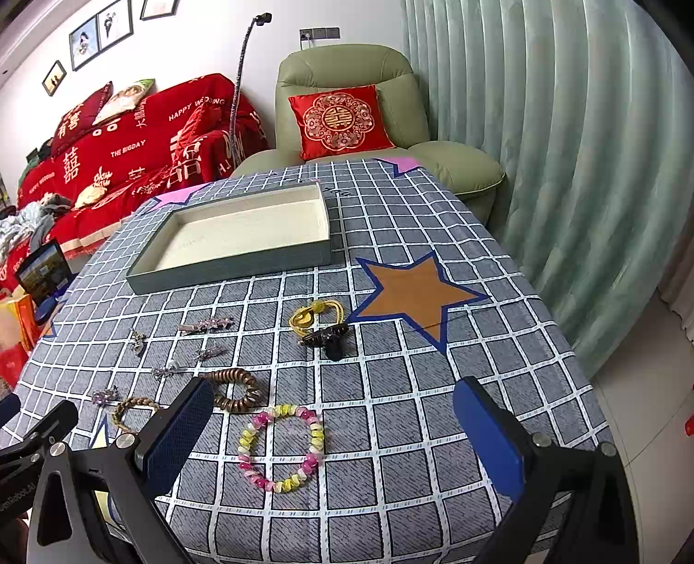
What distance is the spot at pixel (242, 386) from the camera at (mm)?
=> Depth: 224 millimetres.
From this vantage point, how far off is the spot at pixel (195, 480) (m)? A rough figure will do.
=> I'd estimate 0.16 metres.
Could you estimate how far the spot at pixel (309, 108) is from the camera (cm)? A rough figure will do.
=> It's about 112 centimetres away.
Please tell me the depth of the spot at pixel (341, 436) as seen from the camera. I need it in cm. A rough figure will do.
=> Estimated at 19 centimetres.
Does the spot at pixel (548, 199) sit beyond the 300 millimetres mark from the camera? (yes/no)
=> Yes.
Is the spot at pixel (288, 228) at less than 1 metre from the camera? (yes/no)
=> Yes.
